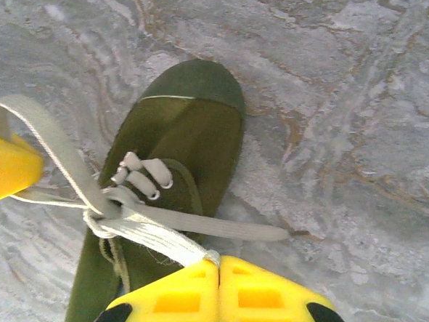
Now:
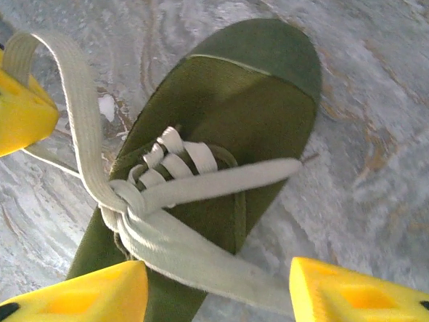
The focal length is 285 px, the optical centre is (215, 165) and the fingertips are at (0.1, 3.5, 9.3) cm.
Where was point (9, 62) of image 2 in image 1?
out of view
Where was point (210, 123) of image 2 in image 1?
[161, 144]
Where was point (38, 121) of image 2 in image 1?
[25, 165]
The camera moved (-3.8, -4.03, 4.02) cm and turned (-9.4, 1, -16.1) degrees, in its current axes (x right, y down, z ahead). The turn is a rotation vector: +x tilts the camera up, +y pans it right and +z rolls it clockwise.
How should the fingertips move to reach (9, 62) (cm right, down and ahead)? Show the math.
Match in image 1: out of view, so can't triangulate
Depth ≈ 11.9 cm
Right of the camera = (x − centre x) × depth / focal length = (9 − 215) × 11.9 / 285 = -8.6 cm
Down from the camera = (y − centre y) × depth / focal length = (62 − 165) × 11.9 / 285 = -4.3 cm
Offset = (right, down, depth) − fingertips = (-8.6, -4.3, 11.9) − (0.1, 3.5, 9.3) = (-8.7, -7.8, 2.6) cm
Would the fingertips close on that exact spot? no
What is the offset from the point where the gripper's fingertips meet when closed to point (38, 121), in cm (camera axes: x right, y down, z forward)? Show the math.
Match in image 1: (25, 165)
Lens distortion: small
Without the rotation = (25, 165) rotated by (9.4, -1, 16.1) degrees = (27, 62)
Disparity in y = 62 − 121 = -59 px
Pixels from centre = 62 − 165 = -103 px
Depth = (focal length × move down − pixels from centre × move ahead) / disparity = (285 × (-4.03) − (-103) × 4.02) / (-59) = (-1148.55 − (-414.06)) / (-59) = -734.49 / (-59) = 12.4 cm
Right of the camera ≈ -7.8 cm
Down from the camera ≈ -2.0 cm
Offset = (right, down, depth) − fingertips = (-7.8, -2.0, 12.4) − (0.1, 3.5, 9.3) = (-7.9, -5.5, 3.1) cm
Would the fingertips close on that exact spot? no
